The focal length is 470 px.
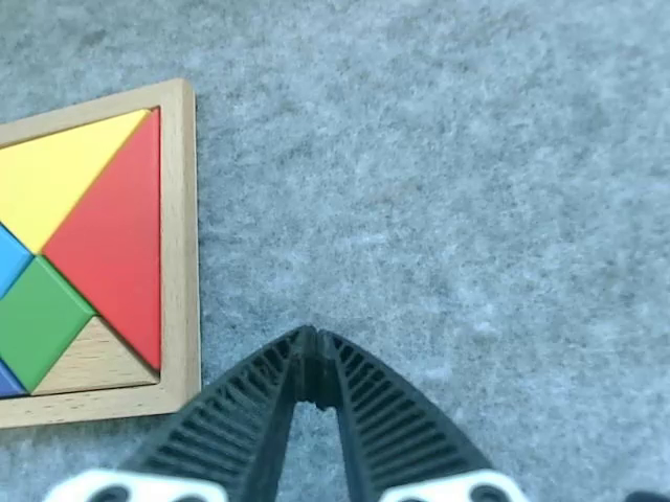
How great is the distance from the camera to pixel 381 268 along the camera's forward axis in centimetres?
15.1

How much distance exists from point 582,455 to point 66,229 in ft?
0.595

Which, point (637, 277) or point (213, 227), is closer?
point (637, 277)

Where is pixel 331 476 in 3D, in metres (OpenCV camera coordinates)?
(-0.005, 0.066, 0.139)

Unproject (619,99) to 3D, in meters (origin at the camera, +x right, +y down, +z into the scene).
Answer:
(0.083, -0.046, 0.144)

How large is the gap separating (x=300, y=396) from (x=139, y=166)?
107 millimetres

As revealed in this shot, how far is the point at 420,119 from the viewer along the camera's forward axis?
0.524 feet

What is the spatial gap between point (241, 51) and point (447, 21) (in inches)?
3.11

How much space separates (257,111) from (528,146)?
0.097 metres

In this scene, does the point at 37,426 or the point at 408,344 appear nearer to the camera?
the point at 408,344

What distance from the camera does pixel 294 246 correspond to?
0.160 meters

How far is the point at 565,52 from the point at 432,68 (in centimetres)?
4.2

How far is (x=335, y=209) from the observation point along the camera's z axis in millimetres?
159

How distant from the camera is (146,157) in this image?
0.564ft

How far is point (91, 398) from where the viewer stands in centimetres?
15.4

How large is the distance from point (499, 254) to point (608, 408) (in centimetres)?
5.0

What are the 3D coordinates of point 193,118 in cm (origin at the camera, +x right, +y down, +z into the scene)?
(-5.8, -5.0, 17.9)

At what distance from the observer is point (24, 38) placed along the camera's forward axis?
0.219 meters

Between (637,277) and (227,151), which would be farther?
(227,151)

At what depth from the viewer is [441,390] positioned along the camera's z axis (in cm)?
13.7

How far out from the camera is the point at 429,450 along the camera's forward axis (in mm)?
86
